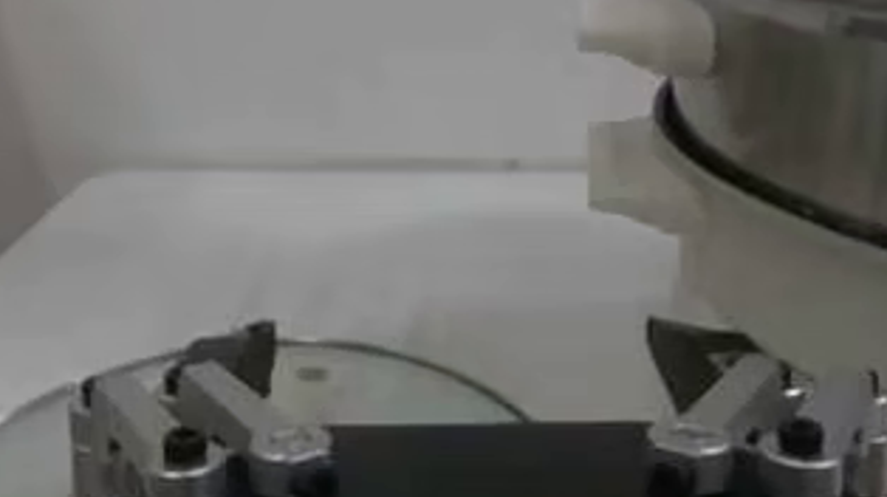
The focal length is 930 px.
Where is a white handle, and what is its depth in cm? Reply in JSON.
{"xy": [648, 24], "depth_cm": 31.4}
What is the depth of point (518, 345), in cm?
48.1
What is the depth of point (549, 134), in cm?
70.2
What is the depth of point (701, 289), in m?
0.34
